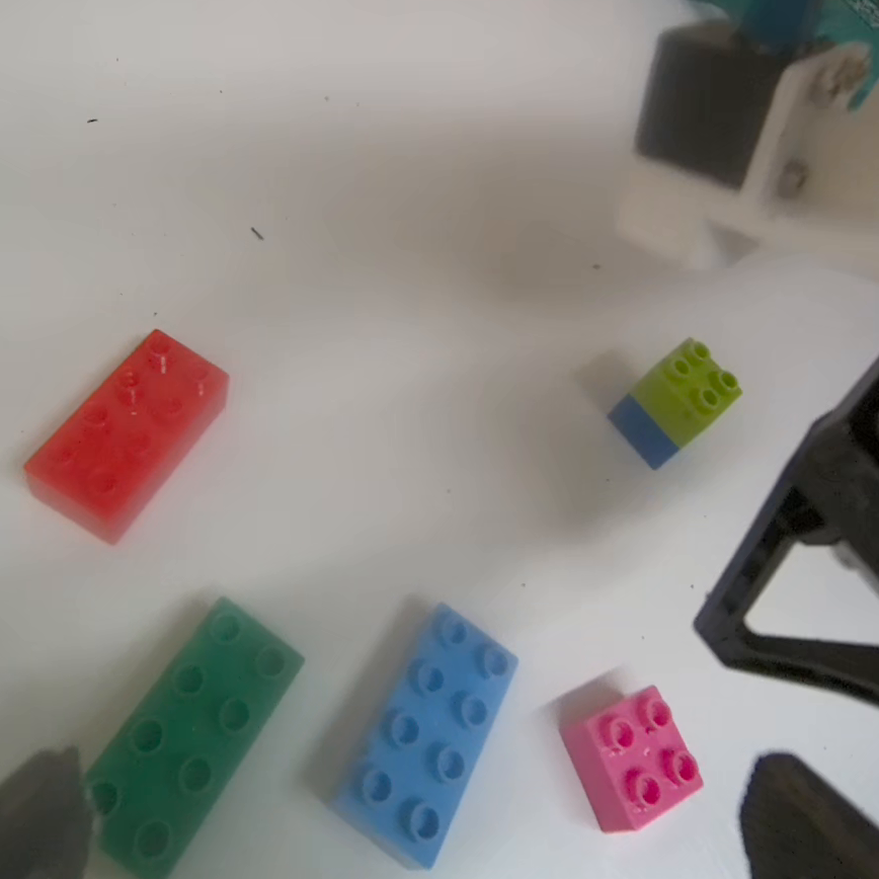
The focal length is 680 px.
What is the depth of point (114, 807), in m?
0.17
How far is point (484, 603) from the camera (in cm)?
24.9
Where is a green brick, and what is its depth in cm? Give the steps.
Pixel: (159, 775)
Edge pixels: (138, 706), (231, 775)
Apparent span = sqrt((231 - 138)**2 + (775 - 706)**2) = 116 px
Real span ~ 3.0 cm
Depth = focal length * real span / apparent span = 680 * 3.0 / 116 = 17.6 cm
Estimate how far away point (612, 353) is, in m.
0.33
